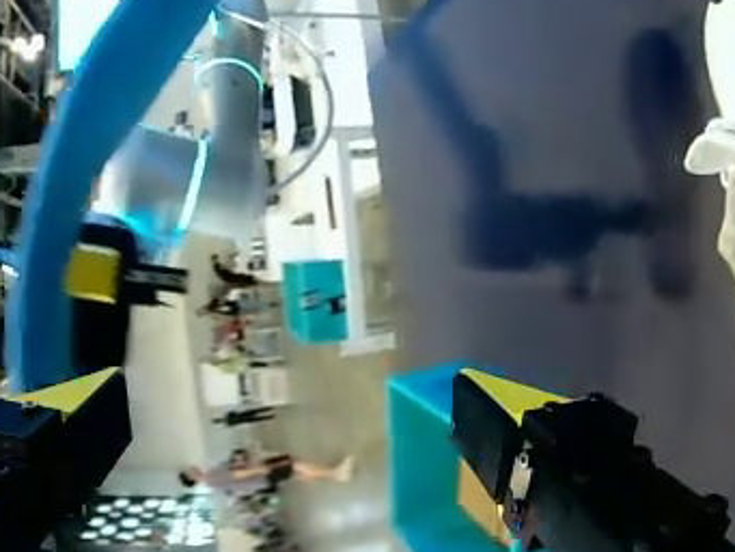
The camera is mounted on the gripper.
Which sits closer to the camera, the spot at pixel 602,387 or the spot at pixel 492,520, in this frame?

spot at pixel 602,387

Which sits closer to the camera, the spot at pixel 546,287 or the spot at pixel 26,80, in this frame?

spot at pixel 546,287

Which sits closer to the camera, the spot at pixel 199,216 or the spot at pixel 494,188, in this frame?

spot at pixel 199,216

